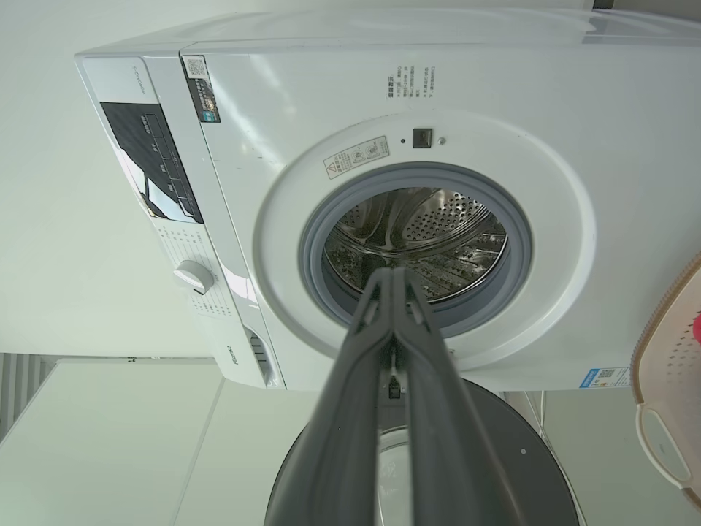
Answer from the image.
Input: Say which is more distant from the camera: point (53, 66) or the door near (507, 454).
Output: point (53, 66)
